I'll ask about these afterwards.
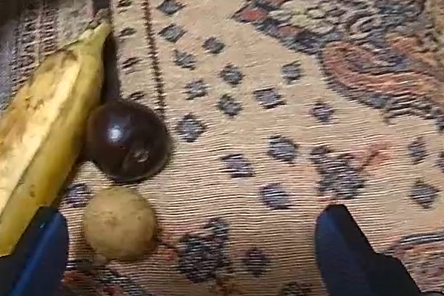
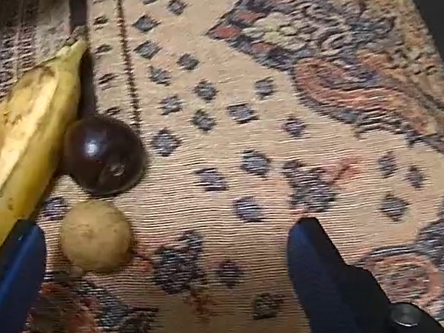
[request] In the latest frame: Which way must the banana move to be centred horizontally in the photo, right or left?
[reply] right
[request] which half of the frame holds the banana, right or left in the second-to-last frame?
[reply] left
